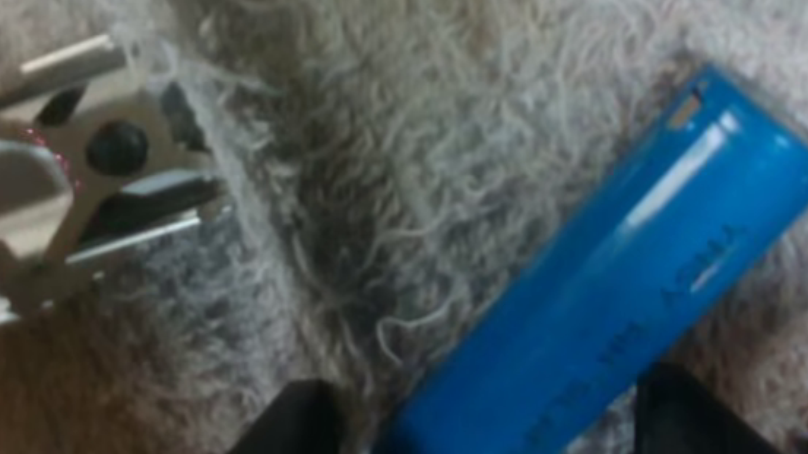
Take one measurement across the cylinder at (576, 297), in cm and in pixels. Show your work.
Physical size ≈ 1.6 cm
Opposite edges: (537, 259), (647, 367)
Size in pixels = √((647 - 537)² + (367 - 259)²) = 154 px
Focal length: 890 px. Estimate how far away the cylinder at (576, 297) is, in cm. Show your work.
Depth = focal length · physical size / size in pixels = 890 · 1.6 / 154 = 9.2 cm
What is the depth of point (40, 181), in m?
0.09
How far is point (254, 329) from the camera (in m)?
0.11
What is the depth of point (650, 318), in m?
0.09
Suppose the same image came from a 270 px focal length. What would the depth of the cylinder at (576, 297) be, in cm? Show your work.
Depth = focal length · physical size / size in pixels = 270 · 1.6 / 154 = 2.8 cm
